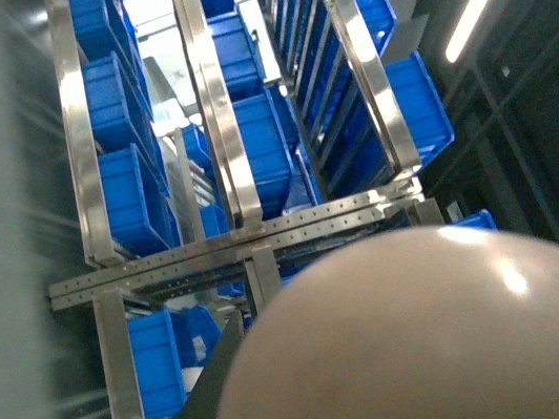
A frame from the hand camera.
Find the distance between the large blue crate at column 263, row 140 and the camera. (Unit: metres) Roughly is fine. Approximately 1.5 m.
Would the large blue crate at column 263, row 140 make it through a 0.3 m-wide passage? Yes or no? Yes.
